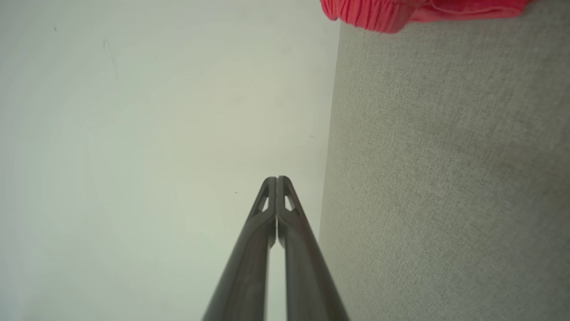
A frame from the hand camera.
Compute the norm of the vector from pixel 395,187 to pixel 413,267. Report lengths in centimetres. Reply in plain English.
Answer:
Estimated: 7.9cm.
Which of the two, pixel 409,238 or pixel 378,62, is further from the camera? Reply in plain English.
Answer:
Looks like pixel 378,62.
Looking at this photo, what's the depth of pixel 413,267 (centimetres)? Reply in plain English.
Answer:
Maybe 20.4cm.
